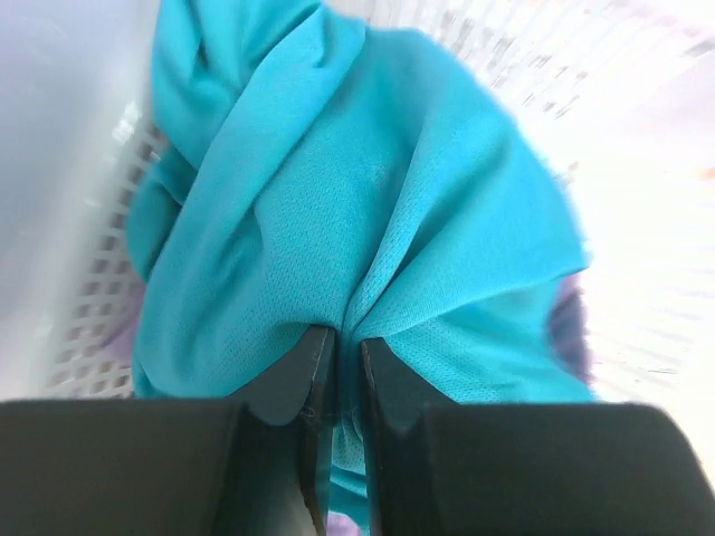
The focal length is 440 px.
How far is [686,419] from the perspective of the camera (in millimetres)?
287

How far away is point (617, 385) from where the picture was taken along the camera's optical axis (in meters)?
0.284

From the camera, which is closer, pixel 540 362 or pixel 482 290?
pixel 482 290

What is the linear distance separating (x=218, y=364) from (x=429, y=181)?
0.287 ft

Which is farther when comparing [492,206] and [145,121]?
[145,121]

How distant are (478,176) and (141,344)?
5.09 inches

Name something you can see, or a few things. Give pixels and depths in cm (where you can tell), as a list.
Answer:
- lavender t-shirt [569,324]
- teal t-shirt [369,190]: 14.4 cm

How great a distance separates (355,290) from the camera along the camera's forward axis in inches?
5.15

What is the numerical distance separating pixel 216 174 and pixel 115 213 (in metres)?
0.060

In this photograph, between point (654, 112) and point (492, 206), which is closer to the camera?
point (492, 206)

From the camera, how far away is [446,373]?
142 mm

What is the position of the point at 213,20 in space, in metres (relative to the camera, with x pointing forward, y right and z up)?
(0.161, -0.050, 0.093)

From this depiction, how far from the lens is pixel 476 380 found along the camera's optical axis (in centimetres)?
14.8

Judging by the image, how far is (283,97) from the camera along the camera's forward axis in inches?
5.95

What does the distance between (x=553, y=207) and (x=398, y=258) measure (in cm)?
6.7

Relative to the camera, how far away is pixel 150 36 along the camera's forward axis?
160mm

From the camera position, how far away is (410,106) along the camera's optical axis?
0.155 meters

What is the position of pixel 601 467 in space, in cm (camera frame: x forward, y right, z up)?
(3.0, 1.8, -1.4)
